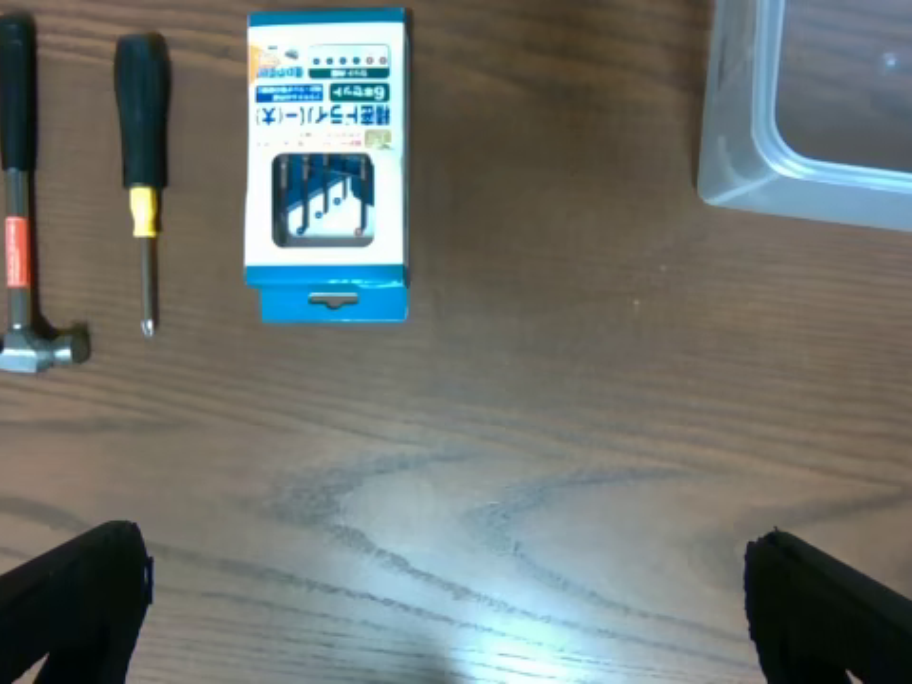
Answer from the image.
Q1. With image rows numbered from the top starting at zero, is the row number of the hammer at 29,352 larger than that of the dark screwdriver handle at 143,56?
A1. yes

Q2. Trimming the image upward from its lower edge, which of the hammer at 29,352 or the dark screwdriver handle at 143,56 is the last to be trimmed off?
A2. the dark screwdriver handle

Q3. Is it true that the hammer at 29,352 is anywhere but the right half of the image?
A3. yes

Q4. Pushing it toward the image centre, which direction does the dark screwdriver handle at 143,56 go: right or left?
A4. right

